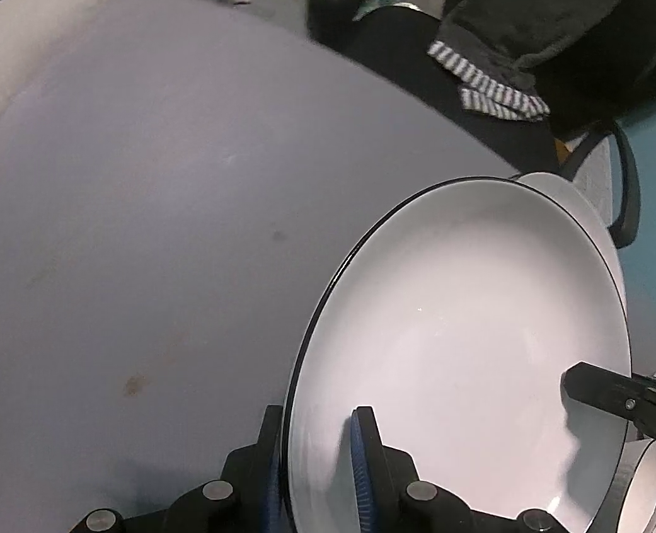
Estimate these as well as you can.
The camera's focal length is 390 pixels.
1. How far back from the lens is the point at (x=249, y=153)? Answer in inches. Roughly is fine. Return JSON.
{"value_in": 7}
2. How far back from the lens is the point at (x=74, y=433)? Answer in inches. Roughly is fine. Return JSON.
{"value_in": 5}
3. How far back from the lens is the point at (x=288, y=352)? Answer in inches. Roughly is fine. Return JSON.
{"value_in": 7}
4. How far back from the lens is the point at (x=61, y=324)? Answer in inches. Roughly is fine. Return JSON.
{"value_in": 5}
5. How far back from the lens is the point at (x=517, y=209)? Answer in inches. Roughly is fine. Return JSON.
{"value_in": 5}
